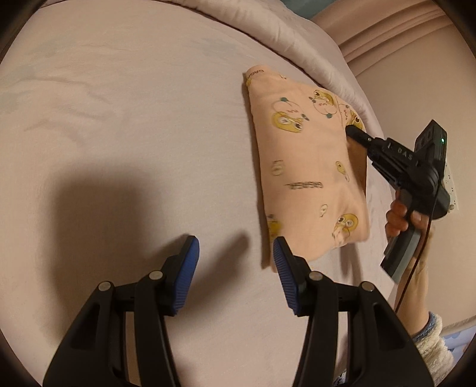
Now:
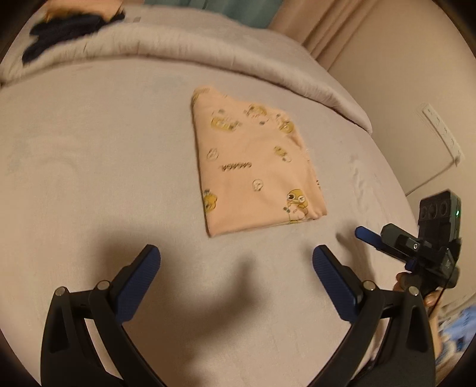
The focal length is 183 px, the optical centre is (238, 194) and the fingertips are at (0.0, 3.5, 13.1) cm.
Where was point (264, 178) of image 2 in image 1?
[327, 202]
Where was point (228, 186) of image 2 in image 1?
[295, 211]
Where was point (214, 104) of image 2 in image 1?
[273, 89]
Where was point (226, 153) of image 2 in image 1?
[293, 167]
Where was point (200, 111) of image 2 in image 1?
[256, 101]
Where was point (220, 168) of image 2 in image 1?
[286, 187]
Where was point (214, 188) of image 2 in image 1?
[280, 213]
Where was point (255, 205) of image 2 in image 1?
[317, 234]
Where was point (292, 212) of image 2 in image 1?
[336, 236]
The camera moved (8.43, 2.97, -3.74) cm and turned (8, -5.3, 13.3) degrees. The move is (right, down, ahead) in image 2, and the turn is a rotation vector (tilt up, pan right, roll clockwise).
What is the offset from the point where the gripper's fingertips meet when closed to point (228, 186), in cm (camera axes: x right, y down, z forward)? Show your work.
In image 1: (295, 211)
Lens distortion: small
Without the rotation = (295, 211) rotated by (-8, 5.3, -13.3) degrees = (321, 222)
Disparity in x = 321 - 228 = 93 px
Pixels from centre = 321 - 238 = 83 px
Depth = (focal length * move right - pixels from centre * move ahead) / disparity = (183 * 8.43 - 83 * (-3.74)) / 93 = (1542.69 - (-310.42)) / 93 = 1853.11 / 93 = 19.9 cm
Right of the camera = (x - centre x) * depth / focal length = (228 - 238) * 19.9 / 183 = -1.1 cm
Down from the camera = (y - centre y) * depth / focal length = (186 - 194) * 19.9 / 183 = -0.9 cm
Offset = (right, down, depth) - fingertips = (-1.1, -0.9, 19.9) - (0.0, 3.5, 13.1) = (-1.1, -4.4, 6.8) cm
Would closing now pinch that exact spot? no
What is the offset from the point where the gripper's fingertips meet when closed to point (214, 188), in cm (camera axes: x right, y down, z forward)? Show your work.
In image 1: (280, 213)
Lens distortion: small
Without the rotation = (280, 213) rotated by (-8, 5.3, -13.3) degrees = (306, 227)
Disparity in x = 306 - 214 = 92 px
Pixels from centre = 306 - 238 = 68 px
Depth = (focal length * move right - pixels from centre * move ahead) / disparity = (183 * 8.43 - 68 * (-3.74)) / 92 = (1542.69 - (-254.32)) / 92 = 1797.01 / 92 = 19.5 cm
Right of the camera = (x - centre x) * depth / focal length = (214 - 238) * 19.5 / 183 = -2.6 cm
Down from the camera = (y - centre y) * depth / focal length = (188 - 194) * 19.5 / 183 = -0.6 cm
Offset = (right, down, depth) - fingertips = (-2.6, -0.6, 19.5) - (0.0, 3.5, 13.1) = (-2.6, -4.1, 6.4) cm
Would closing now pinch that exact spot? no
